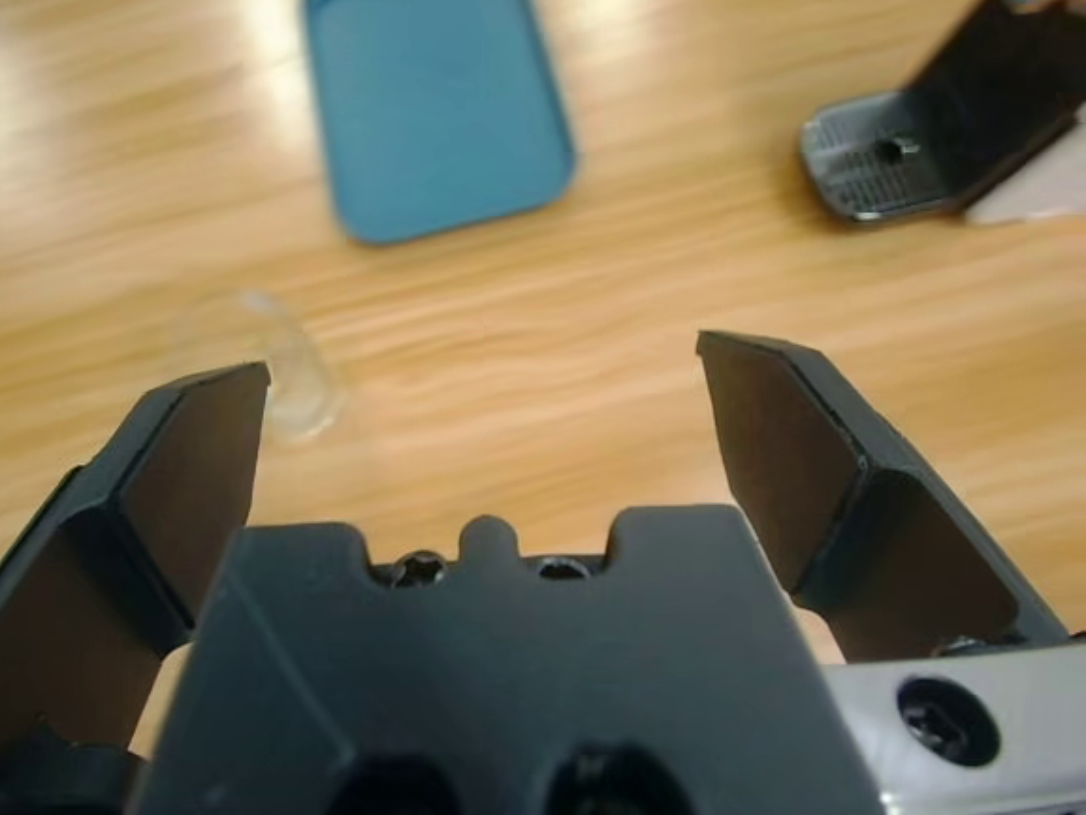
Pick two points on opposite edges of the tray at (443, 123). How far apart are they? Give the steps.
Physical size ≈ 17.1 cm
Edge pixels: (320, 115), (546, 58)
Size in the image = sqrt((546 - 320)^2 + (115 - 58)^2) = 233 px
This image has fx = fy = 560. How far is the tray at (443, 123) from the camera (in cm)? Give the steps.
Depth = focal length * physical size / size in the image = 560 * 17.1 / 233 = 41.1 cm
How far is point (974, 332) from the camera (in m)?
0.343
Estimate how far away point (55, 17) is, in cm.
45.4
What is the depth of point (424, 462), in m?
0.352
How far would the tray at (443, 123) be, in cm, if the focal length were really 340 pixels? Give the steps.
Depth = focal length * physical size / size in the image = 340 * 17.1 / 233 = 25.0 cm
